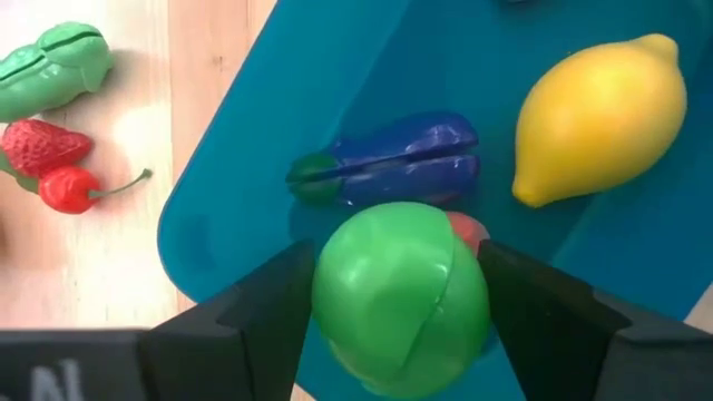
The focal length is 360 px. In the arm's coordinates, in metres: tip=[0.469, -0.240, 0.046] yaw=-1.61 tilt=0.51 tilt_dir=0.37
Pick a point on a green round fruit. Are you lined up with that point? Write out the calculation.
Green round fruit: at (398, 292)
Where the gripper would land: (391, 260)
Error right in the picture ≈ 0.005 m
Error up in the picture ≈ -0.005 m
Picture right, in the arm's axes = (cos(yaw), sin(yaw)) = (cos(-1.61), sin(-1.61)) = (-0.039, -0.999)
Picture up, in the arm's axes = (-sin(yaw), cos(yaw)) = (0.999, -0.039)
Move = error right · picture right + error up · picture up = 0.005 · (-0.039, -0.999) + (-0.005) · (0.999, -0.039) = (-0.005, -0.005) m
Target = tip + move = (0.469, -0.240) + (-0.005, -0.005) = (0.464, -0.245) m
Length of the move = √((-0.005)² + (-0.005)²) = 0.007 m
Lined up (within 0.02 m)? 0.007 < 0.02, so yes
